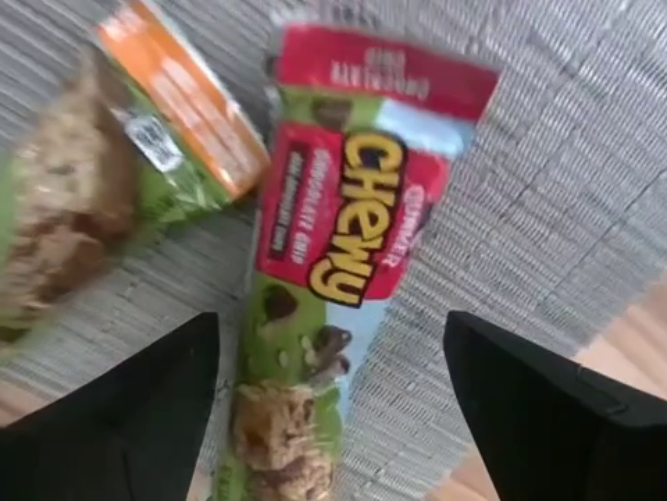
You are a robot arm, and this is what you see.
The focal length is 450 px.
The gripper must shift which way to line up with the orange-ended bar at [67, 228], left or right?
Left
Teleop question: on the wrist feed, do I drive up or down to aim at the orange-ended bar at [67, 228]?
Up
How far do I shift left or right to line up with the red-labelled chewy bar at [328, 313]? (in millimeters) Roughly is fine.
3 millimeters to the left
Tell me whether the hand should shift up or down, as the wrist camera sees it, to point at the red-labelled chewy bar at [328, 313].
Up
